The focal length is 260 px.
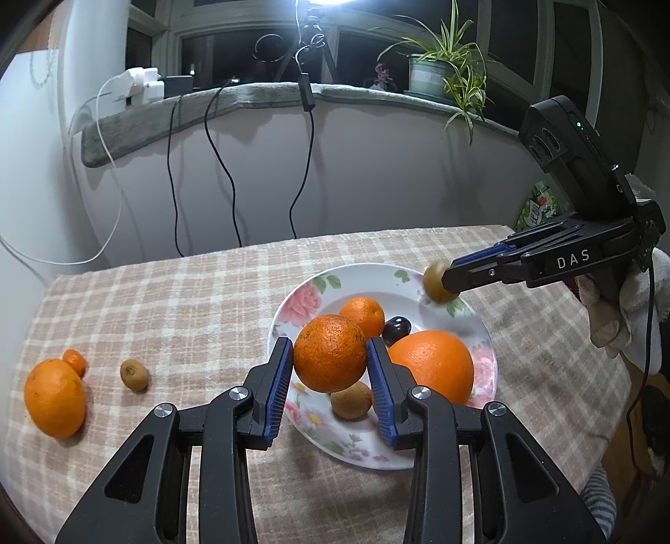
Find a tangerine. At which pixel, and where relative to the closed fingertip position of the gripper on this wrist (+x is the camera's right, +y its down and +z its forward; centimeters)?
(330,353), offset (0.0, -0.2, -2.2)

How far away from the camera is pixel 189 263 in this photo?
0.277 meters

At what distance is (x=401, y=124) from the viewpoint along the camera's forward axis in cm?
42.1

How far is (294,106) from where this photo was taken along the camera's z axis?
35.3cm

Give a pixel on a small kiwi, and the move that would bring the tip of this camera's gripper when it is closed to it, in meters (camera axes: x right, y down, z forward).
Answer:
(135, 375), offset (-0.155, 0.043, 0.020)

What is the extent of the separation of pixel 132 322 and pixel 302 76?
0.413m

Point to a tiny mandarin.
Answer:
[75, 362]

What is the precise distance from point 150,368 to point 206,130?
34.8 centimetres

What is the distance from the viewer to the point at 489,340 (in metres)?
0.184

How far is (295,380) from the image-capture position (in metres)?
0.163

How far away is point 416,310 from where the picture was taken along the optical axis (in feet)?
0.754

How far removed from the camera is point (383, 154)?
18.10 inches

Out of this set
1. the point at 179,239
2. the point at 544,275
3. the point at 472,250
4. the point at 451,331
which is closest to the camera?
the point at 544,275

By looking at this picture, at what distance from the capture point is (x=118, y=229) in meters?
0.383

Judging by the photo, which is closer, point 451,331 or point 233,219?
point 451,331

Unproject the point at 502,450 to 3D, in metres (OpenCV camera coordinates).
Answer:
(0.046, 0.047, 0.046)

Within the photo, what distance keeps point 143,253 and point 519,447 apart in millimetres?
602

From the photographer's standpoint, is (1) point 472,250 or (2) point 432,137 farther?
(2) point 432,137

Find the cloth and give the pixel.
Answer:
[189,301]

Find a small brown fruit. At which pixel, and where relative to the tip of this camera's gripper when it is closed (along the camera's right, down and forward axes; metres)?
[350,401], offset (0.013, 0.043, 0.018)

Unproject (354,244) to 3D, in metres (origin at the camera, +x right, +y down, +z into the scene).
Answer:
(0.031, -0.043, 0.328)

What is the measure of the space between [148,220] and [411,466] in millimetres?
538
